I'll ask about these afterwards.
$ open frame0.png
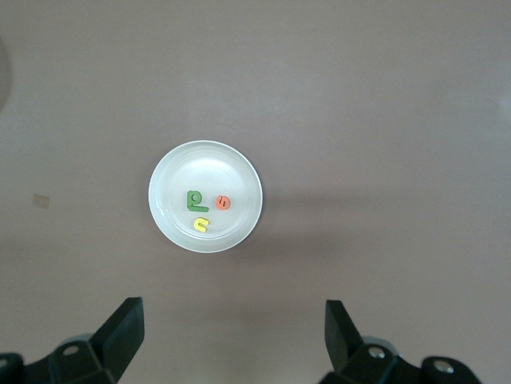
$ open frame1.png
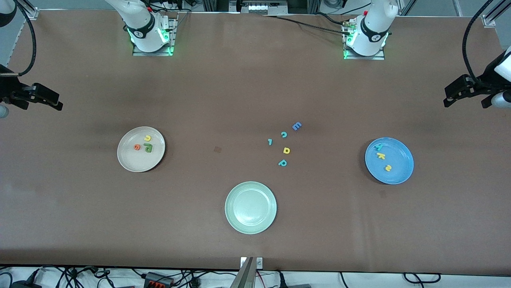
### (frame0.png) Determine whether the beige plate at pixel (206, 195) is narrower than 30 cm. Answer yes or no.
Yes

